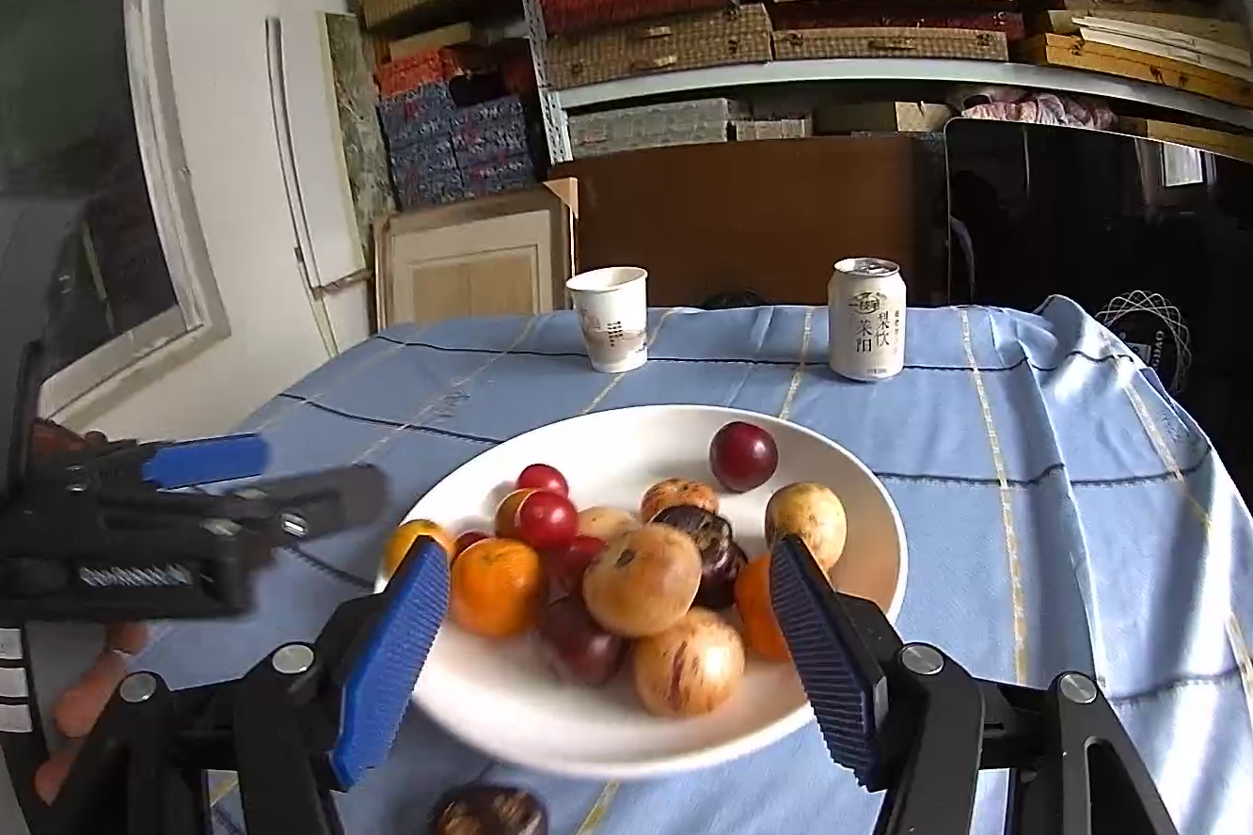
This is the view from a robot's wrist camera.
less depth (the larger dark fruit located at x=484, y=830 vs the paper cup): the larger dark fruit
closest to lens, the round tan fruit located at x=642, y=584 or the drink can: the round tan fruit
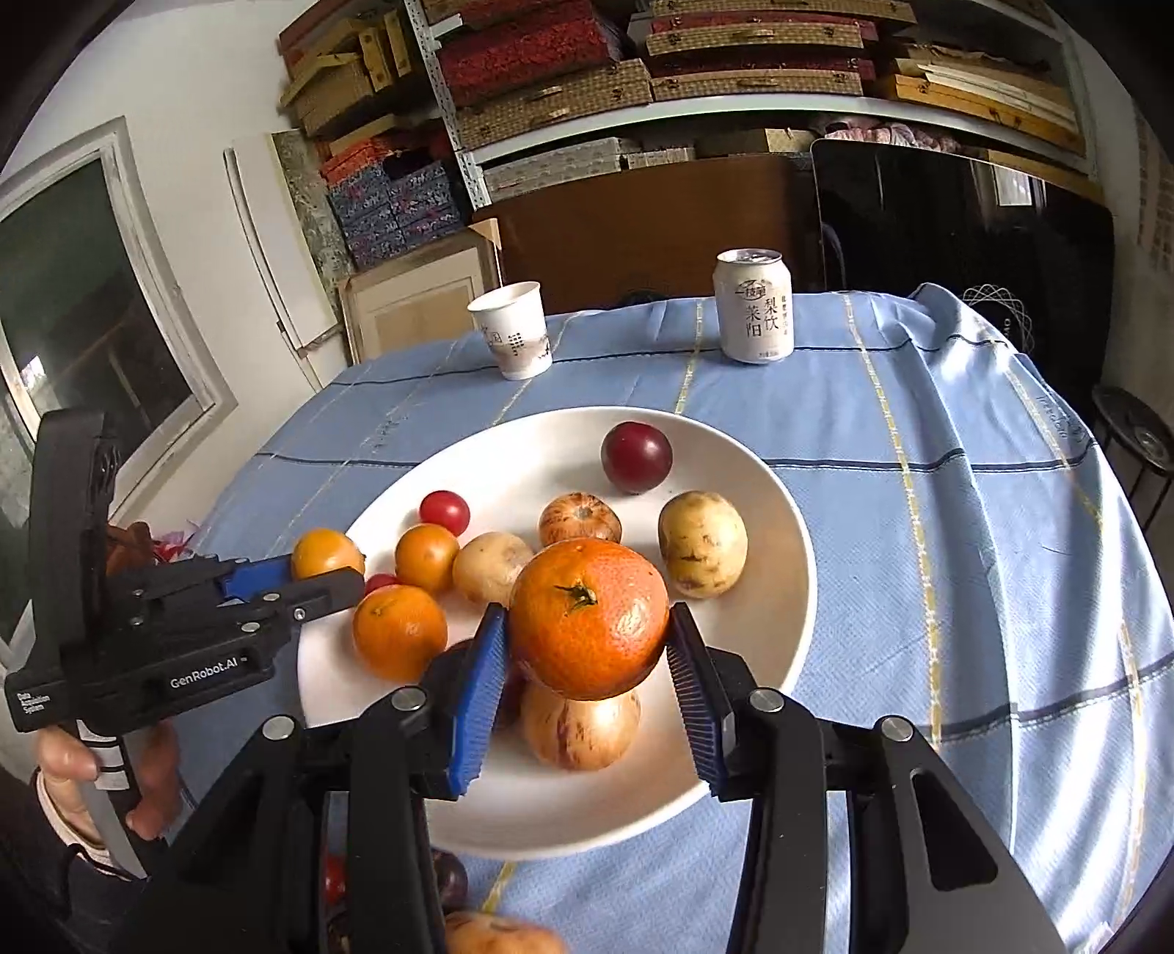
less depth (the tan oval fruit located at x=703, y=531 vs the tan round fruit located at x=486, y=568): the tan oval fruit
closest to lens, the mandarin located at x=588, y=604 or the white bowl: the mandarin
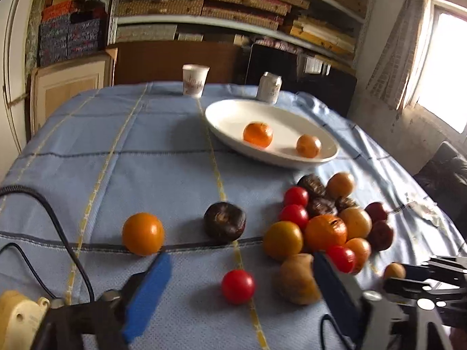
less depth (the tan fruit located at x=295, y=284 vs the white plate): the tan fruit
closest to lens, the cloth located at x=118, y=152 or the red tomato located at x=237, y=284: the red tomato
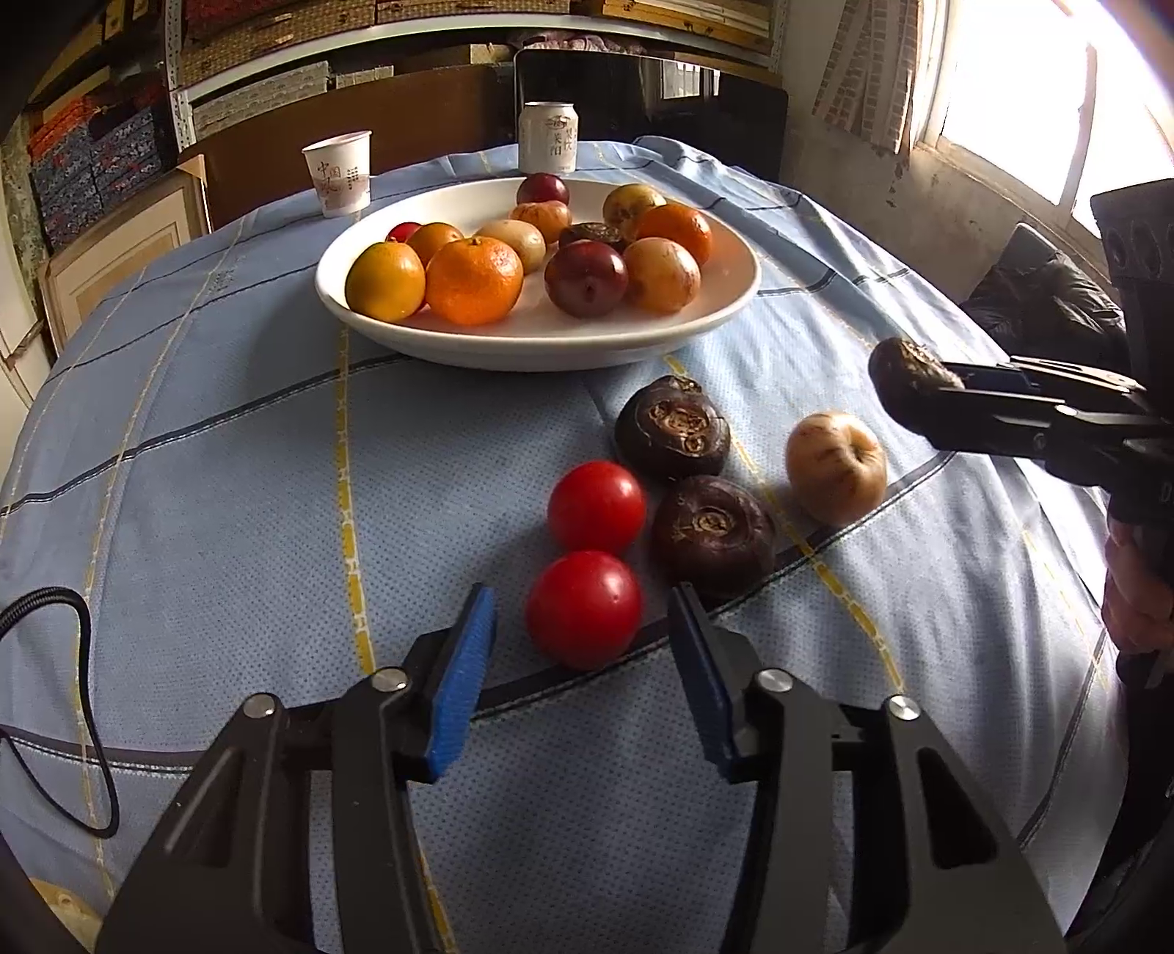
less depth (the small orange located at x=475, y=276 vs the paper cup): the small orange
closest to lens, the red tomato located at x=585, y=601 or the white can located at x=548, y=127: the red tomato
